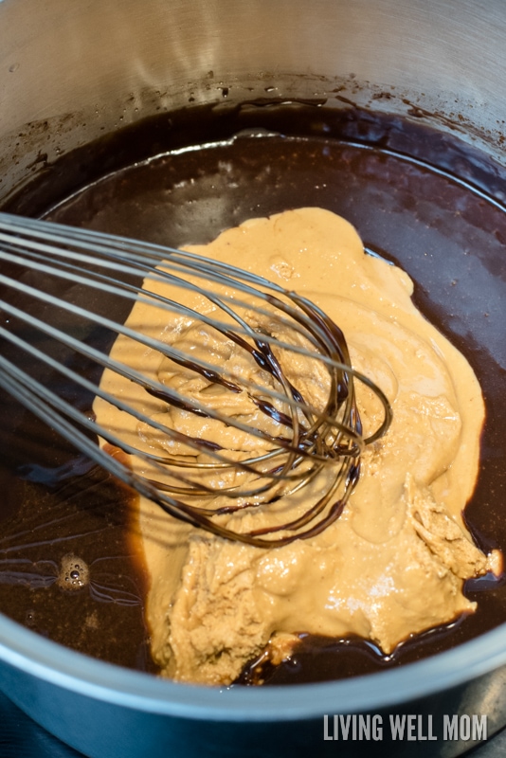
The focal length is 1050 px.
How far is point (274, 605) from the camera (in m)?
0.263
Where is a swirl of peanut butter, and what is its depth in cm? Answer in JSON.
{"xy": [387, 504], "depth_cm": 27.2}
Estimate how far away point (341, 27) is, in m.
0.338
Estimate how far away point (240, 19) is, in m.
0.338
